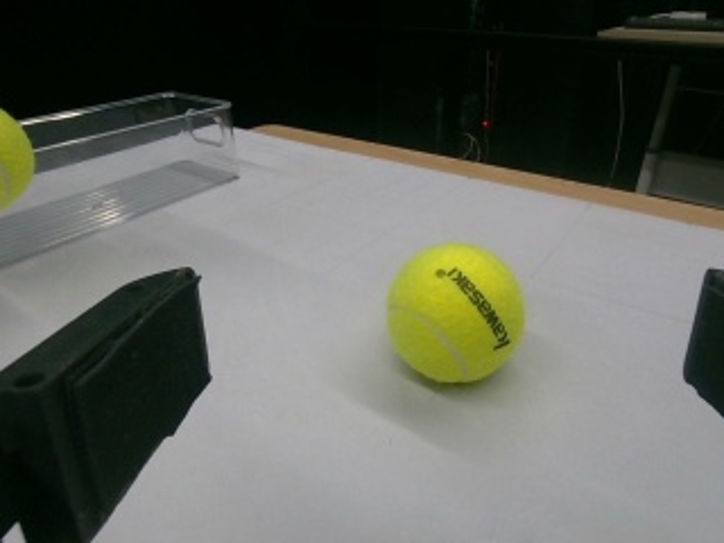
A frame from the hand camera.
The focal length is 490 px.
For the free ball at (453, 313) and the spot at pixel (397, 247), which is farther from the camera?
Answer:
the spot at pixel (397, 247)
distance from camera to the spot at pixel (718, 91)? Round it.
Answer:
around 128 centimeters
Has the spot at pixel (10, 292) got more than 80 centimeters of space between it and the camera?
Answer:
no
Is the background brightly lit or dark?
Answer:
Mostly dark
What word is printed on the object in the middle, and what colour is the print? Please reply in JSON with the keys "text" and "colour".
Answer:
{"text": "kawasaki", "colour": "black"}
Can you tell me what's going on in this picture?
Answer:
A robot gripper's dark jaws are open on either side of a yellow tennis ball on a white surface, with a clear plastic container and part of another yellow ball at the left.
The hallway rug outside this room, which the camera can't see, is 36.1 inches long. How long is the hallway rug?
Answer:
36.1 inches
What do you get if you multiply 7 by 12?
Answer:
84
